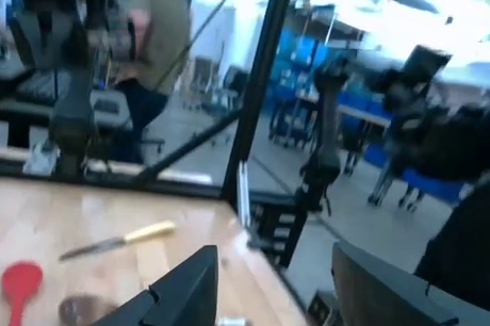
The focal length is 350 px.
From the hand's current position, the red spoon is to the left.
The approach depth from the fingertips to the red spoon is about 0.26 m.
